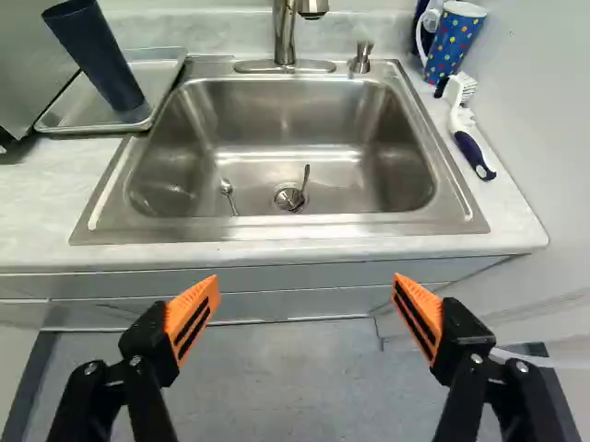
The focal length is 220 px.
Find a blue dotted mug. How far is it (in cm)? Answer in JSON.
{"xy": [462, 18], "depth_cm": 42.0}
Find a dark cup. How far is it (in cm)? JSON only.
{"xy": [76, 22], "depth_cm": 32.4}
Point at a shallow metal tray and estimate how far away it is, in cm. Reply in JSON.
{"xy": [80, 110], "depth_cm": 47.6}
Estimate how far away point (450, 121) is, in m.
0.449
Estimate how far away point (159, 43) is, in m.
0.562
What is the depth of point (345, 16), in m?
0.544
